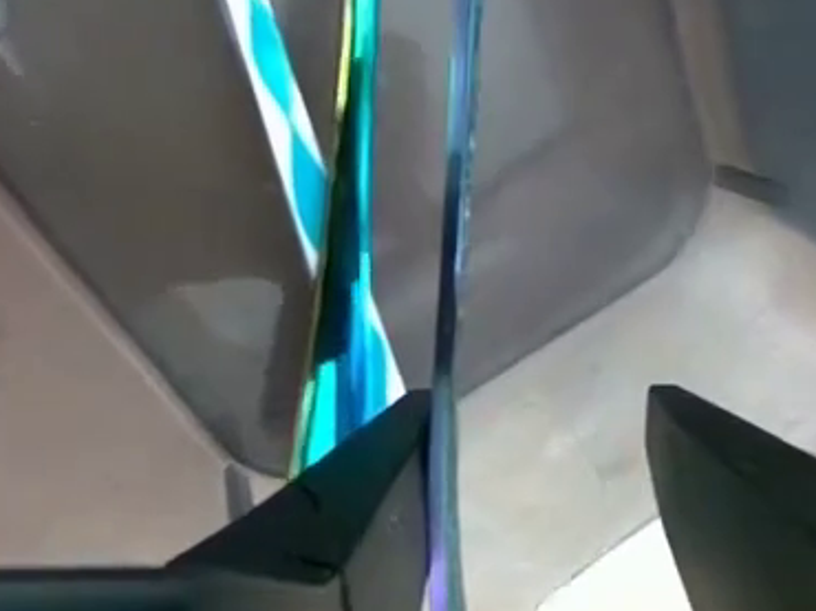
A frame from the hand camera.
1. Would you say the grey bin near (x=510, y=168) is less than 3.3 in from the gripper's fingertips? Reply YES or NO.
YES
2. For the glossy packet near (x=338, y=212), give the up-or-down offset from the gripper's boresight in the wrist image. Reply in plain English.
Shift 1.0 in up to line up.
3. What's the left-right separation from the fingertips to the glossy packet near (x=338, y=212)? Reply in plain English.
It's 1.3 in to the left.
